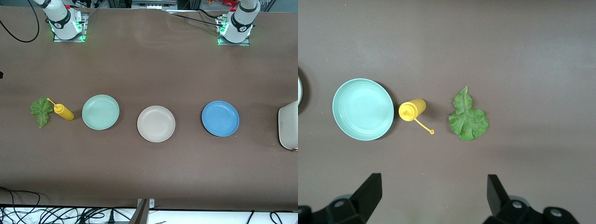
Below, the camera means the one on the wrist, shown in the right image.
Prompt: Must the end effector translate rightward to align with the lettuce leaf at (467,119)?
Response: yes

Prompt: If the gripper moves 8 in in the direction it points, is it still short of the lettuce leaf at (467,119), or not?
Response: yes

